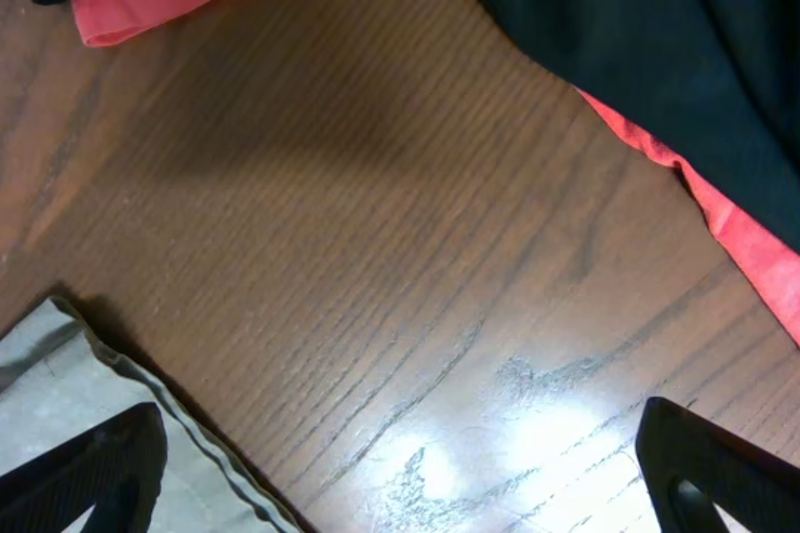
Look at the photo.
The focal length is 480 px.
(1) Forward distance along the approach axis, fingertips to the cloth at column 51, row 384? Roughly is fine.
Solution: In the gripper's forward direction, the gap from the tips to the cloth at column 51, row 384 measures 0.09 meters.
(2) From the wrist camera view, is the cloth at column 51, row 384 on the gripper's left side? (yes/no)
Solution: Yes
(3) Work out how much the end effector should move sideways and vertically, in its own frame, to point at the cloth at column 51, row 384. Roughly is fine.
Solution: The in-plane displacement from the gripper axis to the cloth at column 51, row 384 amounts to 0.15 meters to the left and 0.06 meters down.
